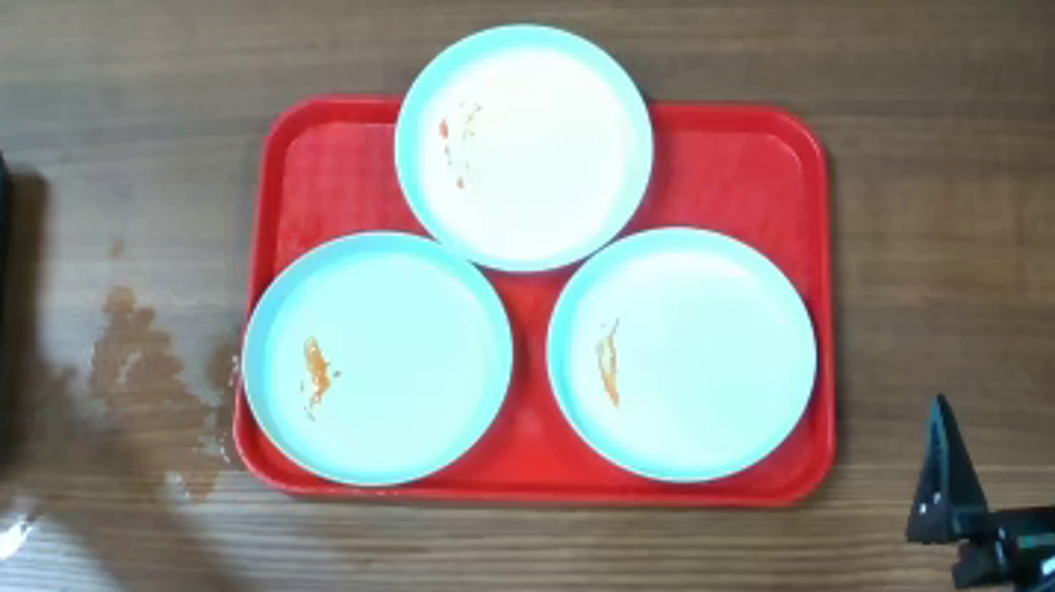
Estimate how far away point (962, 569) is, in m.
0.720
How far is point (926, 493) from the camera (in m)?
0.734
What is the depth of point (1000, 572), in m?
0.705
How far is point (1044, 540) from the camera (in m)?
0.676
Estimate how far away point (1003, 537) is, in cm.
67.5
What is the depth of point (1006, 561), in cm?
67.7
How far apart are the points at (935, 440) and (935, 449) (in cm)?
0.5
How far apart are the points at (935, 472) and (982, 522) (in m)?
0.058
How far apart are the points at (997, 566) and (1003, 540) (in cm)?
2.1
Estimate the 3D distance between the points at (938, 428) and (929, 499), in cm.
4.0
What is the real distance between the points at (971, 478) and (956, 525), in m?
0.028
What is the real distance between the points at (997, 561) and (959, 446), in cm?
6.5
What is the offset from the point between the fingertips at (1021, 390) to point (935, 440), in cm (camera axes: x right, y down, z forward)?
-5.0, 2.7, -0.9
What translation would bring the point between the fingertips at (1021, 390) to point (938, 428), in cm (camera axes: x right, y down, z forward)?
-5.1, 2.1, -1.8
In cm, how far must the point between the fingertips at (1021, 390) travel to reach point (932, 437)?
5.8
